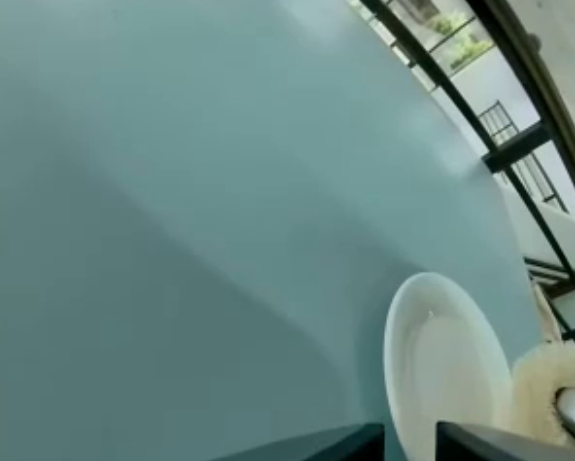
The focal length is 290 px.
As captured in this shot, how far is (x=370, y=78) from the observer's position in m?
0.366

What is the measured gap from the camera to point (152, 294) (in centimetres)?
10.5

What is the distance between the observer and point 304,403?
0.109 m

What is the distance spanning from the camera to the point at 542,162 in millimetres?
3734

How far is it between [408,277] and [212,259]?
5.31 inches

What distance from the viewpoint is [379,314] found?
159mm

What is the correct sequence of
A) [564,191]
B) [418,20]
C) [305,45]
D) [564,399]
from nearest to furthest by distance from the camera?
[564,399] < [305,45] < [564,191] < [418,20]

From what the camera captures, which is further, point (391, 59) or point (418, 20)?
point (418, 20)

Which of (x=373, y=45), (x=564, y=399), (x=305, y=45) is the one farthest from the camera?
(x=373, y=45)

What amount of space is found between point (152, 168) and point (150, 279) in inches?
1.94

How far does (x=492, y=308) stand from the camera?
0.835 ft

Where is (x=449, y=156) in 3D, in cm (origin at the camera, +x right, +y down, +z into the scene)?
(25.3, -13.1, 43.0)

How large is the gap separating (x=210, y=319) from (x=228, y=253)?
0.030 metres

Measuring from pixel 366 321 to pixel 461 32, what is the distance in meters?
7.089

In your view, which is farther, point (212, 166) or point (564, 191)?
point (564, 191)

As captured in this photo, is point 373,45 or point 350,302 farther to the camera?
point 373,45

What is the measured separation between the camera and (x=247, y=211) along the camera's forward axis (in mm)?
149

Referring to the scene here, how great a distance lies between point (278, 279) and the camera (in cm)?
13.7

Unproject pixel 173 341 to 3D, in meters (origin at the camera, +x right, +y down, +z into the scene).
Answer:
(-0.040, 0.036, 0.101)

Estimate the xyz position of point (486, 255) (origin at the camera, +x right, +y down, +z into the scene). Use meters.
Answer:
(0.252, 0.027, 0.318)

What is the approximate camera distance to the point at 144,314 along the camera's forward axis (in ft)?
0.330

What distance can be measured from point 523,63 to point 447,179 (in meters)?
0.516

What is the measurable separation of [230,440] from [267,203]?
108 mm
